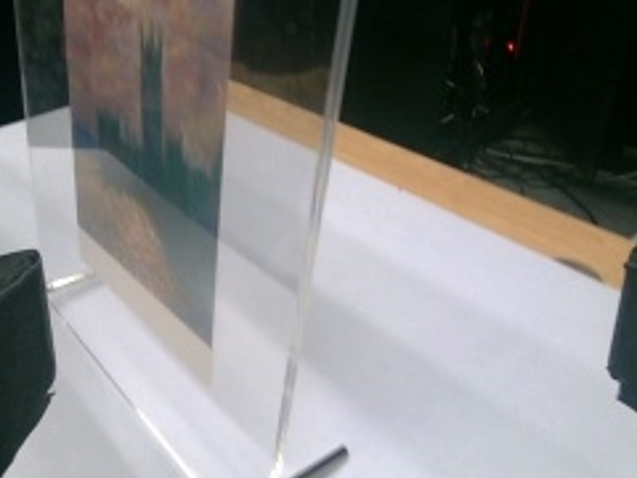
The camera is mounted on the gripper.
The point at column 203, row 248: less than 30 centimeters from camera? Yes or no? yes
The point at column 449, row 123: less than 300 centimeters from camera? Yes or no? yes
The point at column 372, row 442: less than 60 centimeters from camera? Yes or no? yes
